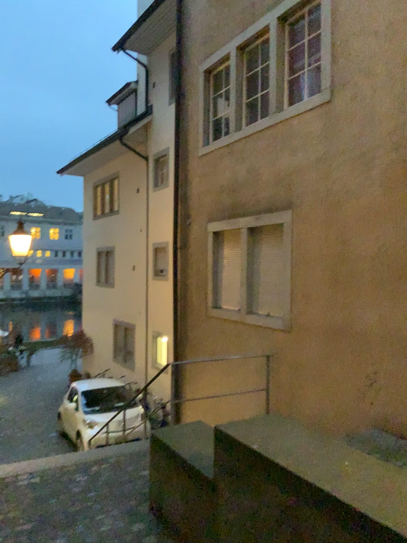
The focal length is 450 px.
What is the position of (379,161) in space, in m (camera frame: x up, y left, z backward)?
(1.05, -1.77, -4.52)

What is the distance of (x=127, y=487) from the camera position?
4020 mm

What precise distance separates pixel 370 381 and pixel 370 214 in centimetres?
171

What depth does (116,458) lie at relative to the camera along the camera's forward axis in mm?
4695

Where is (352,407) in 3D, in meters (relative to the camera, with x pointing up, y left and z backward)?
(-1.51, -1.59, -4.81)

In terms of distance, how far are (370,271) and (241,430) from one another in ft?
8.40

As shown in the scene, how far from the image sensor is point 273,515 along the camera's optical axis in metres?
2.35

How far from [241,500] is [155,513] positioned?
1292 millimetres

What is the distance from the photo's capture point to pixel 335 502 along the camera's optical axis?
2008mm

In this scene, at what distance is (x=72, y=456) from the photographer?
480 cm

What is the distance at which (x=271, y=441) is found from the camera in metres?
2.55

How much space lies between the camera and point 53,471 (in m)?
4.38

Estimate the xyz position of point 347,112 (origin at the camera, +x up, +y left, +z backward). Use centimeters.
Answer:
(166, -157, -488)

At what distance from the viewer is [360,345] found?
15.5 feet

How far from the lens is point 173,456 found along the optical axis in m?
3.40
